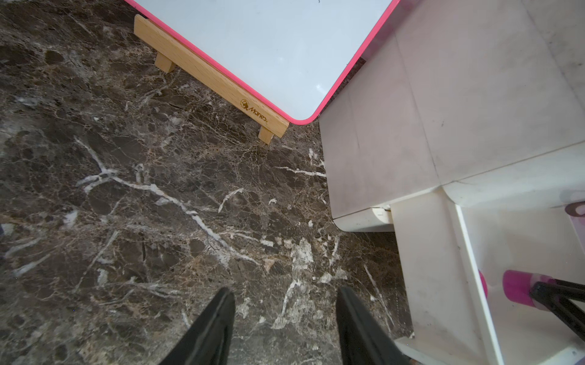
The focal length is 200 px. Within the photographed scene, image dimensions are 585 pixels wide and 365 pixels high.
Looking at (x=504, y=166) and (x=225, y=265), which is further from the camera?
(x=225, y=265)

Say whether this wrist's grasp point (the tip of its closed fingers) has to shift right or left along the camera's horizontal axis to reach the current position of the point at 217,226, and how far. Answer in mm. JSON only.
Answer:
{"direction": "left", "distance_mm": 80}

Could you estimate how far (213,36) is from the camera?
22.5 centimetres

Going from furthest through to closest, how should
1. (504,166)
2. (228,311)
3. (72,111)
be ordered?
1. (72,111)
2. (504,166)
3. (228,311)

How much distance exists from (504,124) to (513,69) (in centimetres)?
3.3

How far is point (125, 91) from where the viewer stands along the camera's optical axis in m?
0.244

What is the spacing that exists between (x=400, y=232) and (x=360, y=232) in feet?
0.335

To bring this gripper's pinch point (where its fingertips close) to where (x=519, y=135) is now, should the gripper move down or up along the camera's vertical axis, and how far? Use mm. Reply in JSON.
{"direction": "up", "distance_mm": 77}

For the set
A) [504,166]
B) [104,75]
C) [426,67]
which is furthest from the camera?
[104,75]

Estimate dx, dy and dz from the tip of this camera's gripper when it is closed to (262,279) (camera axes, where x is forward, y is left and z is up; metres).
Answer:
(0.144, 0.027, -0.057)

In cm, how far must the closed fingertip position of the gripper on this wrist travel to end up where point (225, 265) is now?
15.4

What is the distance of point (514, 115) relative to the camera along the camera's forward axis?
0.417 feet

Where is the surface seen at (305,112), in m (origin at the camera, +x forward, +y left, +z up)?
(0.251, -0.024, 0.080)

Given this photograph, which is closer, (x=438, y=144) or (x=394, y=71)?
(x=438, y=144)

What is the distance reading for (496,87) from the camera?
0.137 metres

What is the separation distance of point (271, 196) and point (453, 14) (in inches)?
9.58

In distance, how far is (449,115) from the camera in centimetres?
16.2

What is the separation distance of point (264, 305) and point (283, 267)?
0.044 meters

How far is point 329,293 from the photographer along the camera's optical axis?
0.266 meters

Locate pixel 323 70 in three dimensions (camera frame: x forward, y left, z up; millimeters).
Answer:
(222, -41, 113)

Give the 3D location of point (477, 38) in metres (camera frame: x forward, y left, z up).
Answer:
(0.152, -0.143, 0.100)

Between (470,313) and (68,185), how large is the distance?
369 mm

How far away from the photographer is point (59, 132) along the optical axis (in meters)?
0.207

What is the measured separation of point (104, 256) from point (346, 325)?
0.223m

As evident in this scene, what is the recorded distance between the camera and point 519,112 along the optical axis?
0.125 m

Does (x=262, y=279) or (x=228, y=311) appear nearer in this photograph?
(x=228, y=311)

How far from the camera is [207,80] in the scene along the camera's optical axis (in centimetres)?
23.2
